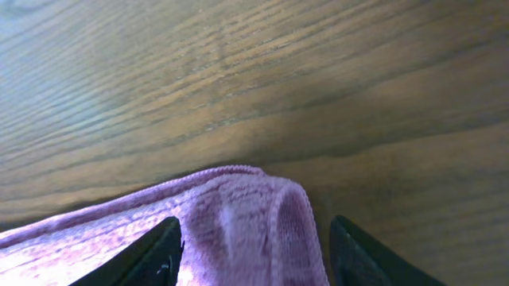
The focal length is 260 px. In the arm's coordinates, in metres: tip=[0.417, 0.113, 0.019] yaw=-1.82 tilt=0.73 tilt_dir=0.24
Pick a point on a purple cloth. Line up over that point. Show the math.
Purple cloth: at (241, 209)
Going straight down, the gripper lands at: (252, 236)
Gap right in the picture ≈ -0.004 m
Gap up in the picture ≈ 0.009 m
Picture right, in the arm's axes = (cos(yaw), sin(yaw)) = (cos(-1.82), sin(-1.82)) = (-0.247, -0.969)
Picture up, in the arm's axes = (-sin(yaw), cos(yaw)) = (0.969, -0.247)
Move = gap right * picture right + gap up * picture up = -0.004 * (-0.247, -0.969) + 0.009 * (0.969, -0.247) = (0.010, 0.002) m
Target = tip + move = (0.417, 0.113) + (0.010, 0.002) = (0.427, 0.115) m
Length of the move = sqrt(0.010^2 + 0.002^2) = 0.010 m
Lined up before the move (within 0.02 m)? 0.010 < 0.02, so yes
